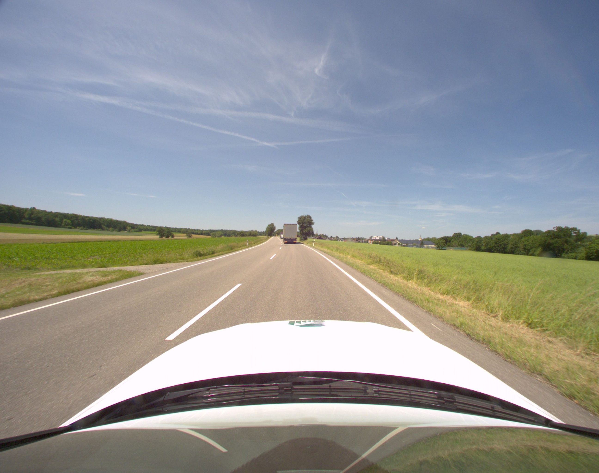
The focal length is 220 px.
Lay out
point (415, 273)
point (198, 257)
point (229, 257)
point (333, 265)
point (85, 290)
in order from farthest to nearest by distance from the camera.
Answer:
1. point (198, 257)
2. point (229, 257)
3. point (333, 265)
4. point (415, 273)
5. point (85, 290)

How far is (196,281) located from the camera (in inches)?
308

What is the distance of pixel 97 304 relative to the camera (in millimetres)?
5347

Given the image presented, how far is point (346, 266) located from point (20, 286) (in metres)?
13.4

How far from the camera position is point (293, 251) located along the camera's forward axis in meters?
22.8

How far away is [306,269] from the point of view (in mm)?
10272

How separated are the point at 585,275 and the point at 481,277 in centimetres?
846

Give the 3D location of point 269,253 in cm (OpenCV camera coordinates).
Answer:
(-309, 164, 2013)

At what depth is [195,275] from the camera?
30.0 ft

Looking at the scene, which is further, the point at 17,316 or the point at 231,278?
the point at 231,278

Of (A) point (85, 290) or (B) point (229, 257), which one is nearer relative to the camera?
(A) point (85, 290)

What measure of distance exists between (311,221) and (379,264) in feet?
212

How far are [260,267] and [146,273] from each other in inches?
194

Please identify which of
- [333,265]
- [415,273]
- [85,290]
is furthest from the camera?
[333,265]

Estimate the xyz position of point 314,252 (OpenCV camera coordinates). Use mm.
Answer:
(1015, 1603, 21146)

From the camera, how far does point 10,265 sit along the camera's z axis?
14.0m

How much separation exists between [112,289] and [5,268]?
46.1 feet

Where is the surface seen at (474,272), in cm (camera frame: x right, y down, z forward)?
(989, 213, 1301)

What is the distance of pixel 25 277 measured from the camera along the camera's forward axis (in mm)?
10016

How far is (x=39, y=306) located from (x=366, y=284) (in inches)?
324

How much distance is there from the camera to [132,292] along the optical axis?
20.9 feet

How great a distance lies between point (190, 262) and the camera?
14.2 m

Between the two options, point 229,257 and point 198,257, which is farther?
point 198,257
